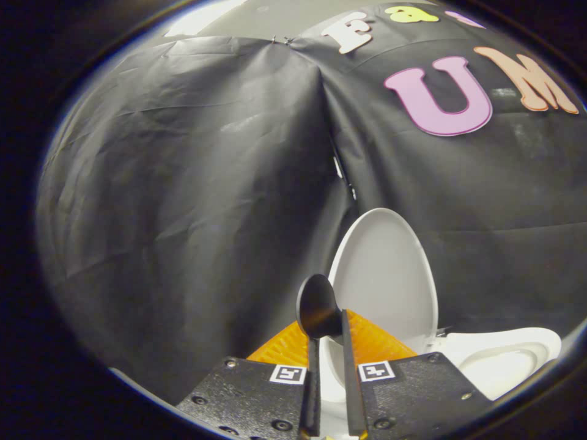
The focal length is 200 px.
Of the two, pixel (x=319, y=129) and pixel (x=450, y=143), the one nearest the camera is pixel (x=450, y=143).
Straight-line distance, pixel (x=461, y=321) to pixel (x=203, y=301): 792 mm.
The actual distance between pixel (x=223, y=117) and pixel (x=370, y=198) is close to 505 mm.
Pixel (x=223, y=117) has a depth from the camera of 443 mm.
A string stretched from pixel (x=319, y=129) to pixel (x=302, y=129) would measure 74 mm.
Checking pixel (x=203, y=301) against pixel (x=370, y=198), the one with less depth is pixel (x=203, y=301).
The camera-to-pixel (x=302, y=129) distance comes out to 505 mm.
